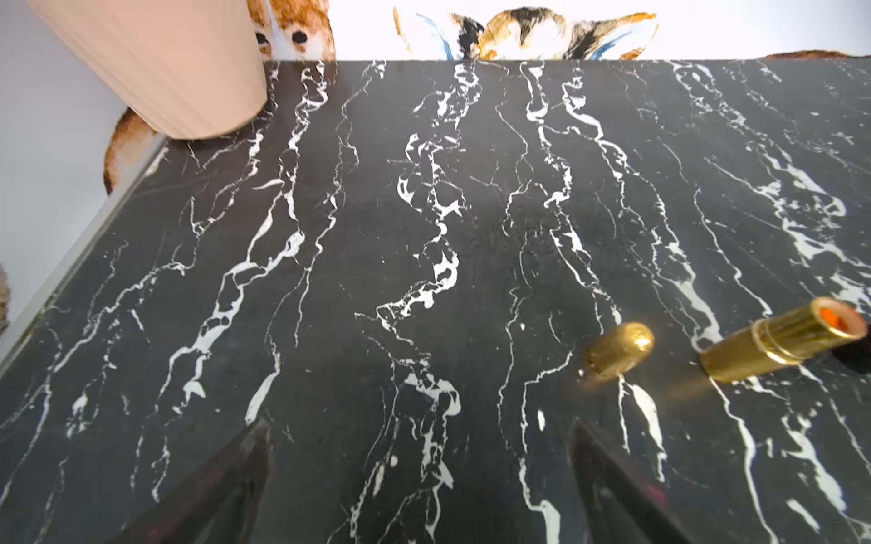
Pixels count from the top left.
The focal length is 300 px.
The gripper must shift which way to line up with the potted plant at pixel (155, 62), left or right? Use a full sentence.
Measured against the claw, the potted plant at pixel (155, 62) lies left.
What left-right and up-down translation of the end effector aligns it with the gold lipstick at pixel (782, 343), leaving depth alone? In centimetres, please. Use a full sentence.
Lining up the fingers on the gold lipstick at pixel (782, 343) means moving them 15.1 cm right and 0.2 cm up.
How far must I push the gripper forward so the fingertips line up with the gold lipstick at pixel (782, 343)? In centimetres, please. Use a full sentence.
Along the tool axis, the gold lipstick at pixel (782, 343) sits beyond the tool tip by 3.9 cm.
Suppose you drive the end effector forward by 37 cm. Would you still come up short of the potted plant at pixel (155, 62)?
No.
